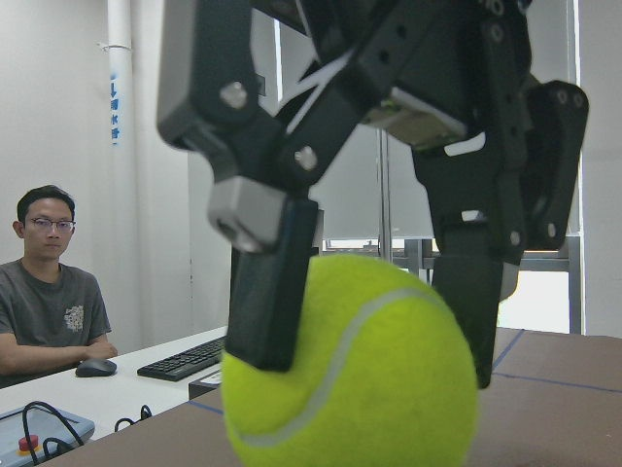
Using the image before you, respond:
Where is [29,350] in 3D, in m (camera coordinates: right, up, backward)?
(-0.911, -0.373, -1.456)

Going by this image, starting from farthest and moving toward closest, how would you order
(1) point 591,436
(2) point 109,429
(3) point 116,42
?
1. (3) point 116,42
2. (2) point 109,429
3. (1) point 591,436

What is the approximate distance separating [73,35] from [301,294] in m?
2.877

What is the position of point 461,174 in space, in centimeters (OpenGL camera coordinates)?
(5.1, 2.1, -15.2)

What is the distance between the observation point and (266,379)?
0.114m

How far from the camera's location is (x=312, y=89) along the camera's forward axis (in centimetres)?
10.7

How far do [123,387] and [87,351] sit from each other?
56.3cm

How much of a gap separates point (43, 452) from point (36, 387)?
49.2 cm

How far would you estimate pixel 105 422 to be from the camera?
918mm

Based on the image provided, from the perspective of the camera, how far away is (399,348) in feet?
0.367

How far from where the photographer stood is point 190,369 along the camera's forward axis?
1.222 metres

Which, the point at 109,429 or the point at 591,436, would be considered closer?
the point at 591,436

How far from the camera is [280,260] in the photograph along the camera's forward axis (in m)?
0.099

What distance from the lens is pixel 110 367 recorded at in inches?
49.12

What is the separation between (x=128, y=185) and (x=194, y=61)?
2587mm

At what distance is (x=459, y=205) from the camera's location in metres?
0.156

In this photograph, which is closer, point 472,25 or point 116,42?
point 472,25

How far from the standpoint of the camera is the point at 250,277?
0.103 meters

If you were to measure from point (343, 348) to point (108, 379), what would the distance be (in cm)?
125.8

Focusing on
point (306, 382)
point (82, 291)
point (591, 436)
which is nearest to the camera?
point (306, 382)

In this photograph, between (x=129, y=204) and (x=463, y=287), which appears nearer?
(x=463, y=287)

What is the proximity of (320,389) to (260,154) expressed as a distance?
57 mm

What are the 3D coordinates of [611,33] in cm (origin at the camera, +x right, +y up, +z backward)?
(141.5, 94.9, -210.4)
